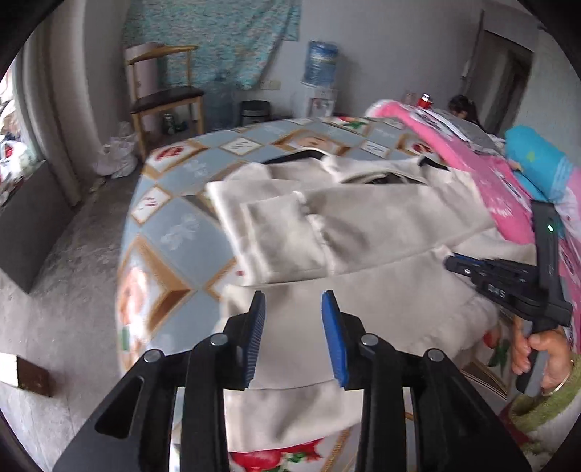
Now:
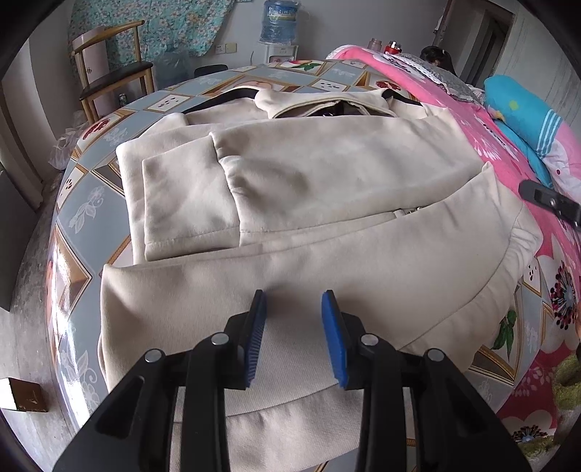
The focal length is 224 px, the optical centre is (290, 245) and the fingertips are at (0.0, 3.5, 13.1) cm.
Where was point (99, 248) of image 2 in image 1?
[203, 267]
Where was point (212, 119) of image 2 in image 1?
[290, 174]
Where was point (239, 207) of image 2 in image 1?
[327, 255]
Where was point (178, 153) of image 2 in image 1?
[274, 203]
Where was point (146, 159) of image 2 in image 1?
[247, 204]
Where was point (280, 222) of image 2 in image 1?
[354, 266]
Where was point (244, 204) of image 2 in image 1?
[331, 252]
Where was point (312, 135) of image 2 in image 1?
[369, 201]
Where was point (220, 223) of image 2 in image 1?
[317, 264]
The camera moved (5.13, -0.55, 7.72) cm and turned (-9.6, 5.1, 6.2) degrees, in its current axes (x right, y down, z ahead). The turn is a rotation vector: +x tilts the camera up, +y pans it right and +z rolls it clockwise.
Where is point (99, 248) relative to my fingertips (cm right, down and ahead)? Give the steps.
In image 1: (203, 267)
Lens distortion: too large to triangulate
Depth by eye ≈ 14.0 cm
Right of the camera ≈ -16.4 cm
Down from the camera ≈ 0.3 cm
From the fingertips = (right, down, depth) − fingertips = (-16.4, 0.3, 14.0) − (0.0, 3.5, 13.1) = (-16.4, -3.2, 0.9) cm
Between the fingers? no
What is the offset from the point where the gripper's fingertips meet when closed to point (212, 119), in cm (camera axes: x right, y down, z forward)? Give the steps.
In image 1: (290, 174)
Lens distortion: too large to triangulate
Depth by eye ≈ 22.7 cm
Right of the camera ≈ -9.3 cm
Down from the camera ≈ -15.1 cm
From the fingertips = (right, down, depth) − fingertips = (-9.3, -15.1, 22.7) − (0.0, 3.5, 13.1) = (-9.3, -18.6, 9.6) cm
Between the fingers? no
